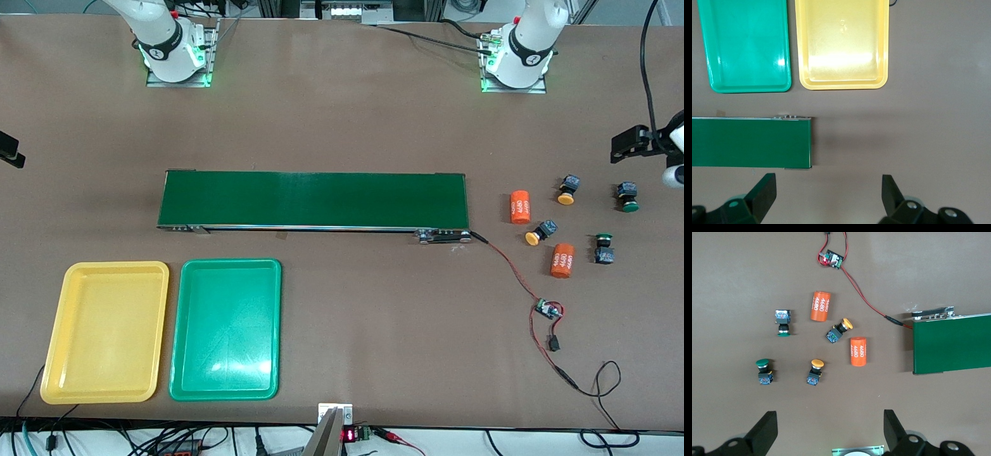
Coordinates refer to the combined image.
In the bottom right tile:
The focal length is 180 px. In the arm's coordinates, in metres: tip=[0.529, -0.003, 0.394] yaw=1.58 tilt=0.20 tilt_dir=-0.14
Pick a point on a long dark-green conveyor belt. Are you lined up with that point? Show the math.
Long dark-green conveyor belt: pixel (951, 344)
Where the gripper would land: (843, 330)
Error right in the image: about 0.291 m
Error up in the image: about -0.031 m
Image right, in the arm's axes = (cos(yaw), sin(yaw)) = (cos(1.58), sin(1.58)) = (-0.009, 1.000)
Image up, in the arm's axes = (-sin(yaw), cos(yaw)) = (-1.000, -0.009)
Move = error right * image right + error up * image up = 0.291 * (-0.009, 1.000) + (-0.031) * (-1.000, -0.009) = (0.028, 0.291) m
Target = tip + move = (0.529, -0.003) + (0.028, 0.291) = (0.557, 0.288) m
Distance to move = sqrt(0.028^2 + 0.291^2) = 0.292 m
Lined up (within 0.02 m)? 0.292 >= 0.02, so no
